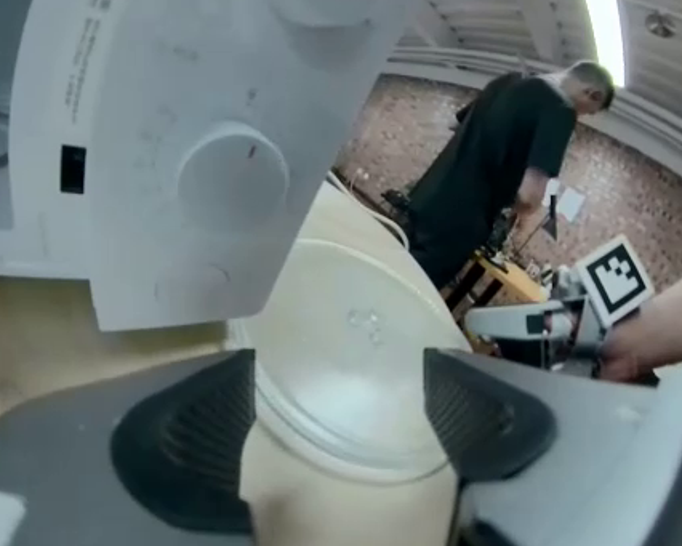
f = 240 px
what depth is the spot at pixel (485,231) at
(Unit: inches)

28.4 in

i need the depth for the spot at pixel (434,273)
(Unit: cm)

78.9 cm

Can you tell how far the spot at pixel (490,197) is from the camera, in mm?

668 mm

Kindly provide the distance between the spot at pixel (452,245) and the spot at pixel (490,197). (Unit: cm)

19.8 cm

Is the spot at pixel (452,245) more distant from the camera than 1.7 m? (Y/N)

N

